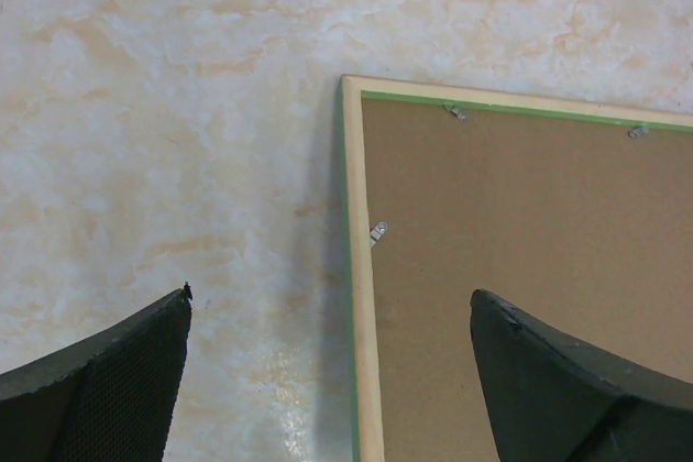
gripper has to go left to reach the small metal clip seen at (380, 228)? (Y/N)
N
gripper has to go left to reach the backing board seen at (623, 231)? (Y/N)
N
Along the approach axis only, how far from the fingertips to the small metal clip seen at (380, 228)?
16.7 centimeters
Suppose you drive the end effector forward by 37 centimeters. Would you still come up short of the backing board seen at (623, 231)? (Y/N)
N
